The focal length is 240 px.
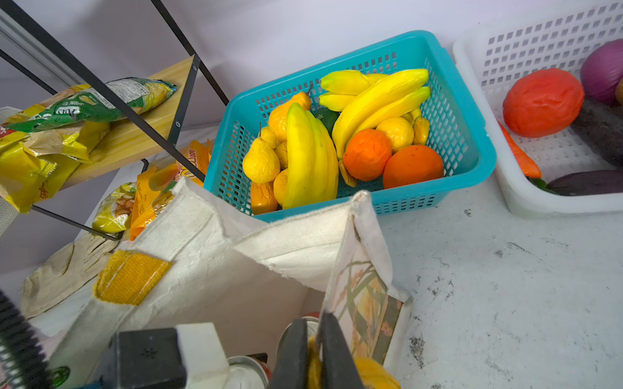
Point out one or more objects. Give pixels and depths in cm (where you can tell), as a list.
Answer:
- yellow handle (380, 384)
- teal basket (463, 136): 25.7 cm

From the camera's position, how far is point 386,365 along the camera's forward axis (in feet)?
0.857

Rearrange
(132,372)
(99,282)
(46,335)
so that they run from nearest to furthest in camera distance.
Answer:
1. (132,372)
2. (99,282)
3. (46,335)

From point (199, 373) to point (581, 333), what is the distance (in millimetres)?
335

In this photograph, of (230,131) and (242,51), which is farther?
(242,51)

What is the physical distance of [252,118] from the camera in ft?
1.489

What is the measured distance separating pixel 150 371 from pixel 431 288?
0.284 metres

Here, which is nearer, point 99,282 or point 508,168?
point 99,282

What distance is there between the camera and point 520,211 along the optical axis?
0.904ft

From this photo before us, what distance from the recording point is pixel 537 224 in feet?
0.916

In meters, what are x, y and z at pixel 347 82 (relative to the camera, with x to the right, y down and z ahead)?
(0.055, -0.163, 0.366)

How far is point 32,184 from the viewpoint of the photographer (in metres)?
0.296

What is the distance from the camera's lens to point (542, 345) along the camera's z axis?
0.230 metres

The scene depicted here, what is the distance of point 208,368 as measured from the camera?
0.105 meters

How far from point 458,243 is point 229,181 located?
33.4 cm

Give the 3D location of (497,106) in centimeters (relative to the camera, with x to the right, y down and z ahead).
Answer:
(28.5, -12.8, 36.1)

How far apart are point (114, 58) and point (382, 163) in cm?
63.6

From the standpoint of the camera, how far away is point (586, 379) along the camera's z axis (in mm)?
212
